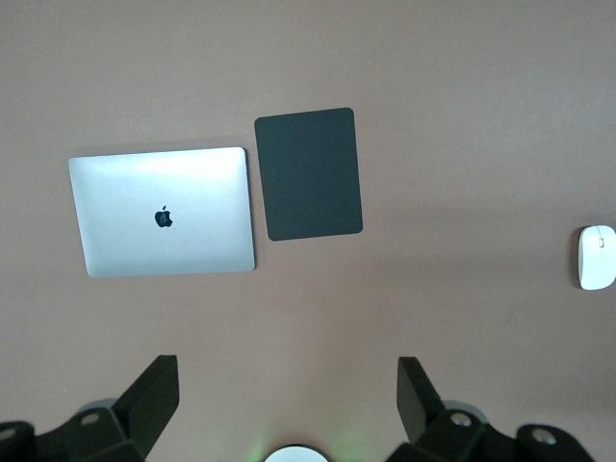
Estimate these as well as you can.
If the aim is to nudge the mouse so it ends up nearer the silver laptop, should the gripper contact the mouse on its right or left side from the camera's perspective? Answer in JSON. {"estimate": "right"}
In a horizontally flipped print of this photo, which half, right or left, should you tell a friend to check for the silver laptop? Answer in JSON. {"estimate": "right"}
